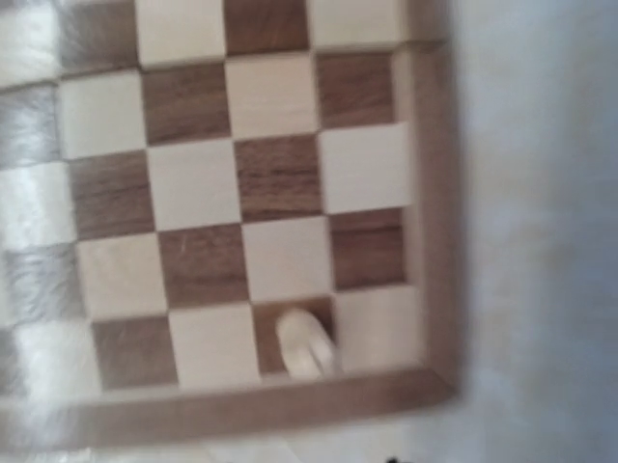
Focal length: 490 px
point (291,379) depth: 7.2 inches
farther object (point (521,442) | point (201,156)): Point (521,442)
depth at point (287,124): 6.8 inches
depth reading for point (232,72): 6.6 inches
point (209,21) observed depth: 6.5 inches
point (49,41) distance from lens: 6.3 inches
